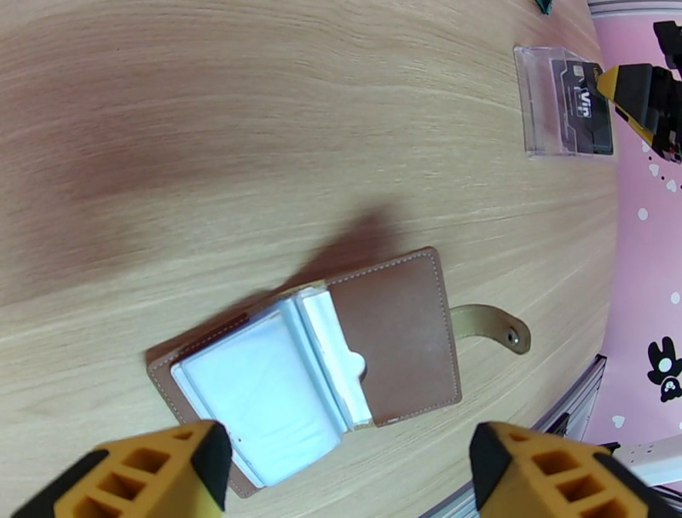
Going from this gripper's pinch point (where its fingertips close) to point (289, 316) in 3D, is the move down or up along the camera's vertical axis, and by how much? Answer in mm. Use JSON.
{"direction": "up", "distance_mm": 25}

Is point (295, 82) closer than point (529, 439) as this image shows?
No

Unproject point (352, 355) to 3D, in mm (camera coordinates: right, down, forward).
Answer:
(4, 47, 189)

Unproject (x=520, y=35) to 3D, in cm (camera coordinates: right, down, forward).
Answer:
(17.0, -22.5, 25.6)

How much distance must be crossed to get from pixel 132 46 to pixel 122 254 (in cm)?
9.6

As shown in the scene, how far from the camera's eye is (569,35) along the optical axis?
32.1 cm

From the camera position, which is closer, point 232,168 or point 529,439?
point 529,439

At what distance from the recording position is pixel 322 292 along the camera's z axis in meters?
0.176

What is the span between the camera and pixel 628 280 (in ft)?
1.716

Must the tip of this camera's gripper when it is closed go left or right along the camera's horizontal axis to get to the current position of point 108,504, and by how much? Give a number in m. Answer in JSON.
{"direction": "left", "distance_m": 0.049}

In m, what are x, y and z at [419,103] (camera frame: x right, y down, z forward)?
(0.046, -0.102, 0.203)

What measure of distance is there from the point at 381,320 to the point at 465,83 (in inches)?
6.99

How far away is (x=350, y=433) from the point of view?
0.217 meters

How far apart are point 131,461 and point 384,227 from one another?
17.2cm

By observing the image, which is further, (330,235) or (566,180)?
(566,180)

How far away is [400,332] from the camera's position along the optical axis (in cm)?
19.0

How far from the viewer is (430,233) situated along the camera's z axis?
0.735 ft

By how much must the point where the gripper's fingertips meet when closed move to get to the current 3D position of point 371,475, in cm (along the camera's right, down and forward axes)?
(1.7, 11.0, 14.7)

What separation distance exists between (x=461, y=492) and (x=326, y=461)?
22.2 cm

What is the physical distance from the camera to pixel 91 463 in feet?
0.178

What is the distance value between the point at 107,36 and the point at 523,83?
319mm

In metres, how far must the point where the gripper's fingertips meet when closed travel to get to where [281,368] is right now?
0.087

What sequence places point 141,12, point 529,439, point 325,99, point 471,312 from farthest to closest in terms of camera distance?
point 471,312 → point 325,99 → point 141,12 → point 529,439

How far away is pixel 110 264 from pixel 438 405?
202mm

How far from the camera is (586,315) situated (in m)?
0.428

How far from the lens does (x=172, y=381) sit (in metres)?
0.145

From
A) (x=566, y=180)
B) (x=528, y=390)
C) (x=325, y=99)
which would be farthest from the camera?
(x=528, y=390)
